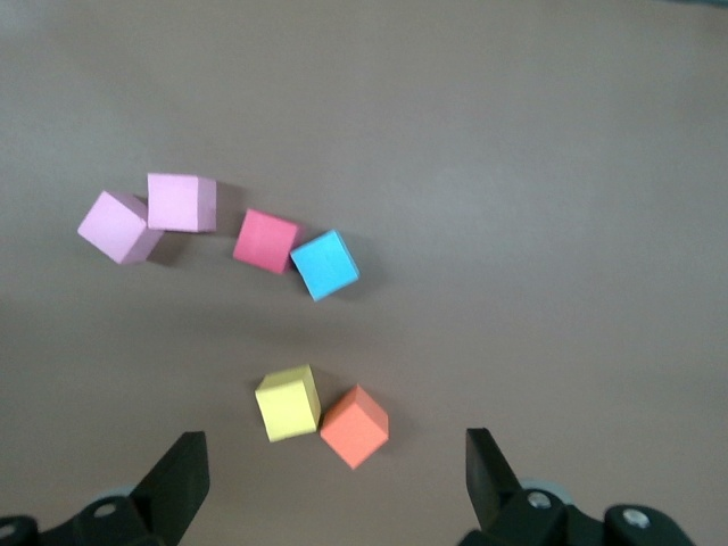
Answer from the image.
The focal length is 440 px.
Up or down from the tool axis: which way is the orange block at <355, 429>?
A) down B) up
A
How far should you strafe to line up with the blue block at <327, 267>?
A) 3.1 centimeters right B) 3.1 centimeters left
B
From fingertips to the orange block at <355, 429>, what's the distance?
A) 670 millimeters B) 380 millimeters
B
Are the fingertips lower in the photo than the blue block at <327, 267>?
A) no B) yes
B
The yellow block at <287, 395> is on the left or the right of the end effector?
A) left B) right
A
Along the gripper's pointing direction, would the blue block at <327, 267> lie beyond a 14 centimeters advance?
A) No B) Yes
B
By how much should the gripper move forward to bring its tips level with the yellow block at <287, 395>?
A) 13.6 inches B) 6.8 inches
A
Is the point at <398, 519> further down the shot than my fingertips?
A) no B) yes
B
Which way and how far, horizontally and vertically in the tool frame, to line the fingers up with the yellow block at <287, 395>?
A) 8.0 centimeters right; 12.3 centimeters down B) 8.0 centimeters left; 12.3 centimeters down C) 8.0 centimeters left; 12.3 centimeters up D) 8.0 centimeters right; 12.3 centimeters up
B
